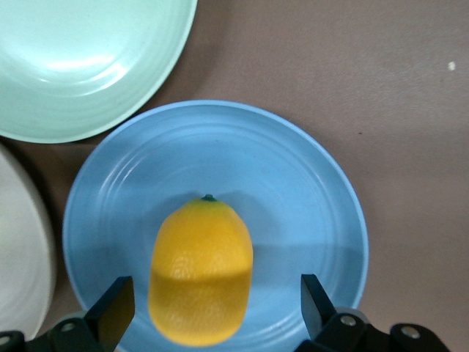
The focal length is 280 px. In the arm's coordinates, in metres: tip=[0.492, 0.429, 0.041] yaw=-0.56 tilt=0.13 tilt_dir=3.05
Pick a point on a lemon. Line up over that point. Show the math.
Lemon: pixel (202, 268)
Spot straight below the gripper: (217, 280)
Gap right in the picture ~ -0.004 m
Gap up in the picture ~ 0.018 m
Picture right, in the arm's axes = (cos(yaw), sin(yaw)) = (cos(-0.56), sin(-0.56)) = (0.847, -0.531)
Picture up, in the arm's axes = (-sin(yaw), cos(yaw)) = (0.531, 0.847)
Move = gap right * picture right + gap up * picture up = -0.004 * (0.847, -0.531) + 0.018 * (0.531, 0.847) = (0.006, 0.017) m
Goal = tip + move = (0.492, 0.429) + (0.006, 0.017) = (0.498, 0.446) m
Length of the move = sqrt(0.006**2 + 0.017**2) = 0.018 m
Already lined up (within 0.02 m)? 0.018 < 0.02, so yes
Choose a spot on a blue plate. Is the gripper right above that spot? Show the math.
Blue plate: pixel (292, 190)
Spot straight below the gripper: (217, 280)
Gap right in the picture ~ 0.045 m
Gap up in the picture ~ 0.047 m
Picture right, in the arm's axes = (cos(yaw), sin(yaw)) = (cos(-0.56), sin(-0.56)) = (0.847, -0.531)
Picture up, in the arm's axes = (-sin(yaw), cos(yaw)) = (0.531, 0.847)
Move = gap right * picture right + gap up * picture up = 0.045 * (0.847, -0.531) + 0.047 * (0.531, 0.847) = (0.063, 0.016) m
Goal = tip + move = (0.492, 0.429) + (0.063, 0.016) = (0.555, 0.445) m
Length of the move = sqrt(0.063**2 + 0.016**2) = 0.065 m
Lined up (within 0.02 m)? 0.065 >= 0.02, so no
